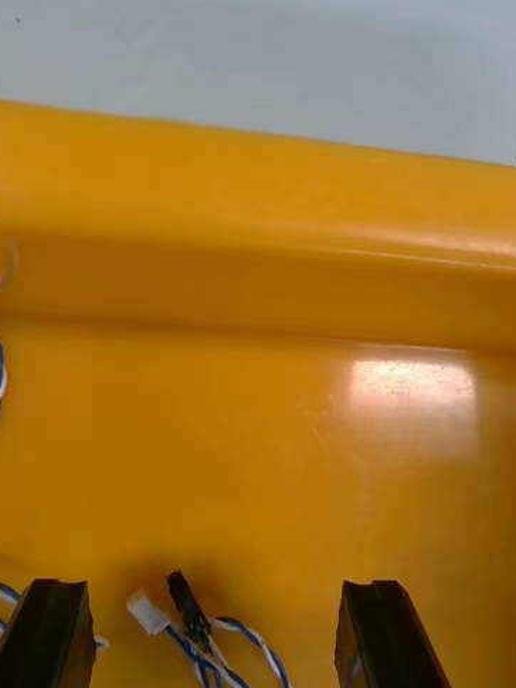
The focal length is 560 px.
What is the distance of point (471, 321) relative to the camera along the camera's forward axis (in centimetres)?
11.2

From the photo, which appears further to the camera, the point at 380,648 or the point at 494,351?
the point at 494,351

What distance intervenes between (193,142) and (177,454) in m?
0.080

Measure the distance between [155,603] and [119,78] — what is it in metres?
0.123

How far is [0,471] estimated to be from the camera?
4.64 inches

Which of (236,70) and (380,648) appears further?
(236,70)

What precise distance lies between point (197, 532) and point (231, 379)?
0.035 m

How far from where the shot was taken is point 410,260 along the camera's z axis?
0.074m

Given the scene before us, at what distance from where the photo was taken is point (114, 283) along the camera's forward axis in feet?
0.289

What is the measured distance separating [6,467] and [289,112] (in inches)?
4.33

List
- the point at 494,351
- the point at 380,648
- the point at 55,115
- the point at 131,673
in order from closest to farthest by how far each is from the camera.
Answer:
the point at 55,115
the point at 380,648
the point at 131,673
the point at 494,351

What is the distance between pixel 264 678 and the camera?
0.128m

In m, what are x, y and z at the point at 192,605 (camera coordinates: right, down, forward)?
(-0.014, 0.054, 0.116)

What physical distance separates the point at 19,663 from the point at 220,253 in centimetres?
6.7

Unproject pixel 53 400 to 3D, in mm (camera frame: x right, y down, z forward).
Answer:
(-45, 13, 121)

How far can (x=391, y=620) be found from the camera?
93 mm

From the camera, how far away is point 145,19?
136 mm

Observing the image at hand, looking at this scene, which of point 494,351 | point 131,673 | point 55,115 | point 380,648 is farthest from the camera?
point 494,351

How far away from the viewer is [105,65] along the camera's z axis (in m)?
0.133

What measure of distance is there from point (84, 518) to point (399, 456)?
0.076m

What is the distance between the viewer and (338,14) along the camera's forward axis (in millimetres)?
149

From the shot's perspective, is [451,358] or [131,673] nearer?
[131,673]

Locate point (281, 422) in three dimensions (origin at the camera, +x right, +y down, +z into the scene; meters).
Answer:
(0.005, 0.018, 0.134)
